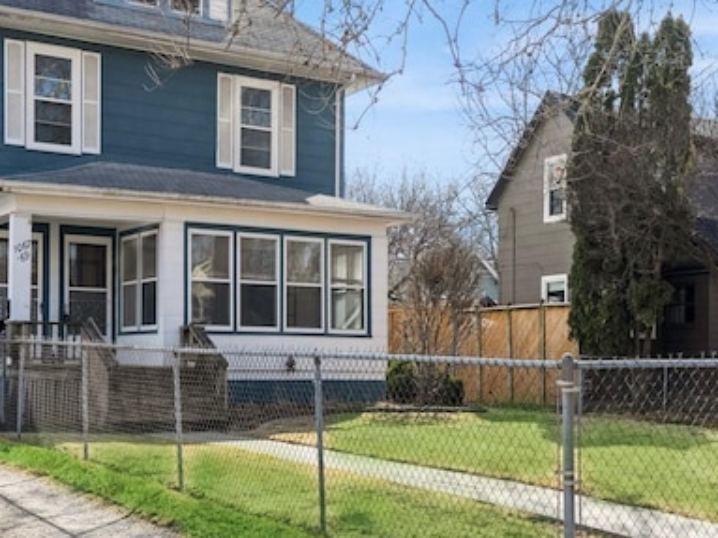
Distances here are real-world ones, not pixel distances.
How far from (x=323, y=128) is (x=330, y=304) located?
3.73 metres

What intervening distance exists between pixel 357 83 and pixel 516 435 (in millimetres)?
8860

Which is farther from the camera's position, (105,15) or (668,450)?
(105,15)

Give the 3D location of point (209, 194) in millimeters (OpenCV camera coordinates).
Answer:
(-2344, -1174, 16858)

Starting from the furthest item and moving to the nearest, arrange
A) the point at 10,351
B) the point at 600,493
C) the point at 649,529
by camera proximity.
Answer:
1. the point at 10,351
2. the point at 600,493
3. the point at 649,529

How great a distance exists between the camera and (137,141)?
60.3ft

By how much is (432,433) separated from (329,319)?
6499 millimetres

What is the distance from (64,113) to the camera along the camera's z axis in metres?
17.7

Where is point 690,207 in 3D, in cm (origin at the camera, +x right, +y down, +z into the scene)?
(573, -107, 1853)

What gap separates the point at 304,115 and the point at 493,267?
1982 centimetres

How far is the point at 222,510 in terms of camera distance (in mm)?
8003

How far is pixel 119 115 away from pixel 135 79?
0.71 meters

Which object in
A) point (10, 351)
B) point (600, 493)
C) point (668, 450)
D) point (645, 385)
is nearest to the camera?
point (600, 493)

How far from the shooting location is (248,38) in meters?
19.3

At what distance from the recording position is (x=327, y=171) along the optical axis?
20.5 metres

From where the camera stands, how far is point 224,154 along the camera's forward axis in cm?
1931

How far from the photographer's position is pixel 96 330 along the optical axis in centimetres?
1663

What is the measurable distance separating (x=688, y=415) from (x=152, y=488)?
9.43 m

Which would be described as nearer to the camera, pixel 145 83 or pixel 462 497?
pixel 462 497

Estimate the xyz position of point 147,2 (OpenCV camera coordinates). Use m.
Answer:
(-3.74, -4.69, 18.94)

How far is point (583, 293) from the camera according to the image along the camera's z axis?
64.1 ft

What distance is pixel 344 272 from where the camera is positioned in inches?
737
